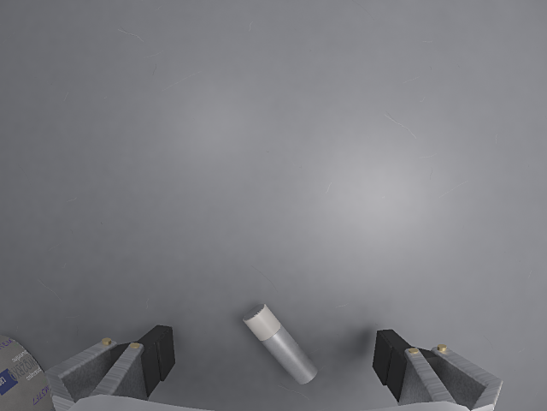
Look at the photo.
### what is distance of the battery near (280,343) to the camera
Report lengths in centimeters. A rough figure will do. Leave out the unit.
15

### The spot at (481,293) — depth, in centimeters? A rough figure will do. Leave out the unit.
16

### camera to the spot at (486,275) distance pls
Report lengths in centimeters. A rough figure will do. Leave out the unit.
16

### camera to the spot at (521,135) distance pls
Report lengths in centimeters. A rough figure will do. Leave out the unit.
16

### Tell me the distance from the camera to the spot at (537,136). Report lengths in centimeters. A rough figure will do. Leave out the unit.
16

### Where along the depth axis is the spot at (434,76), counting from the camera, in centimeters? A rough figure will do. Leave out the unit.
16

